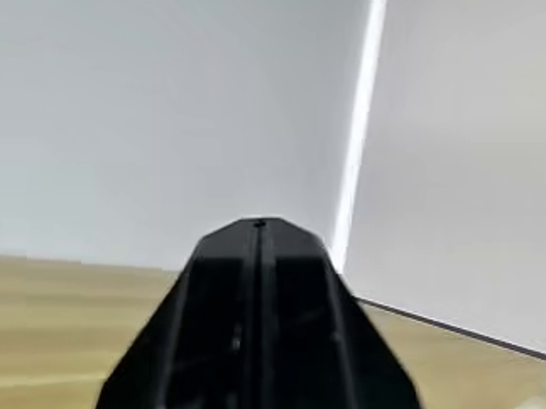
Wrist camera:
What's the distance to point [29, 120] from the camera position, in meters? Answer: ~0.710 m
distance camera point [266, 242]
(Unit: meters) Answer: ~0.080 m
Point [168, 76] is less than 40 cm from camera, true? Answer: No
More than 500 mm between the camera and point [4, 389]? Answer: No
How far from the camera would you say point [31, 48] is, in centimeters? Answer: ~69.5 cm
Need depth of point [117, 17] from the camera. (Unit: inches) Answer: ~30.2 in
